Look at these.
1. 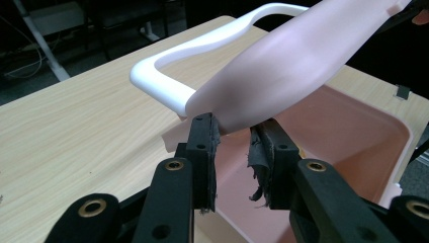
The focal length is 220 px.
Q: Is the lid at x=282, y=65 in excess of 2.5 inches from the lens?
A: Yes.
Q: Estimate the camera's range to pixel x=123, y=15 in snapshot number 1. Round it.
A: Relative to the camera, pixel x=123, y=15 in snapshot number 1 sits at a depth of 47 inches.
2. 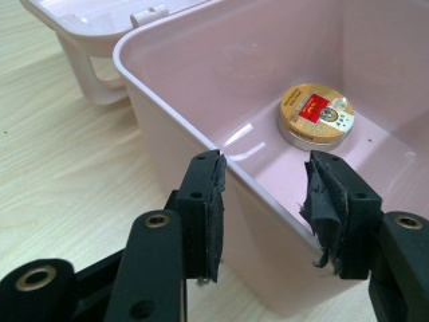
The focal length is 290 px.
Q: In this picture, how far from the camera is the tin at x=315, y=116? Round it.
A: Seen from the camera, the tin at x=315, y=116 lies at a depth of 10 inches.
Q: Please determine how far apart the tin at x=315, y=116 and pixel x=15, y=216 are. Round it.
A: A string stretched from the tin at x=315, y=116 to pixel x=15, y=216 would measure 10 inches.
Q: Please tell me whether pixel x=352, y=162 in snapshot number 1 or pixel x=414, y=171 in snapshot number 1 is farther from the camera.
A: Comparing how far pixel x=352, y=162 in snapshot number 1 and pixel x=414, y=171 in snapshot number 1 are from the camera, the farther is pixel x=414, y=171 in snapshot number 1.
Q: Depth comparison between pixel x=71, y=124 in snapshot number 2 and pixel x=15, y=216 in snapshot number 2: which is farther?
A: Ranking pixel x=71, y=124 in snapshot number 2 and pixel x=15, y=216 in snapshot number 2 by depth, the farther comes out as pixel x=71, y=124 in snapshot number 2.
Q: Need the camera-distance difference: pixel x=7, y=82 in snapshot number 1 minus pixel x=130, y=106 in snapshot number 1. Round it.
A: The depth offset of pixel x=7, y=82 in snapshot number 1 relative to pixel x=130, y=106 in snapshot number 1 is 40 inches.
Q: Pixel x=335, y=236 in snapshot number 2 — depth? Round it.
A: The estimated depth of pixel x=335, y=236 in snapshot number 2 from the camera is 3 inches.
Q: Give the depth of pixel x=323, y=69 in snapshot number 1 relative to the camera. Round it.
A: Pixel x=323, y=69 in snapshot number 1 sits 3 inches from the camera.
